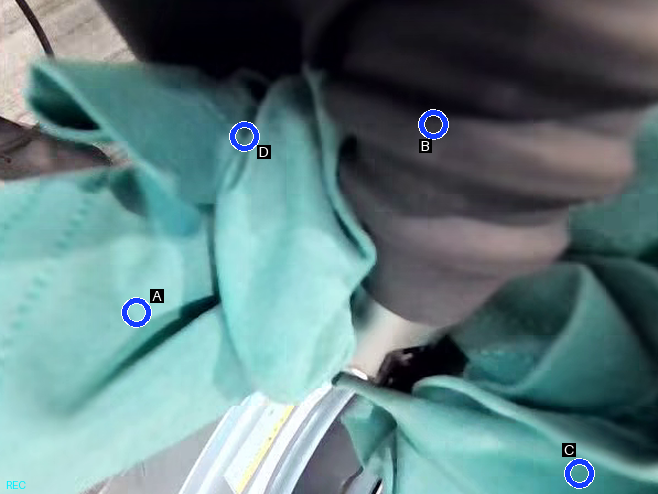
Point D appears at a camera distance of 6.8 centimetres.
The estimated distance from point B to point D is 3.8 centimetres.
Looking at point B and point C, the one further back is point C.
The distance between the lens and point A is 6.5 centimetres.
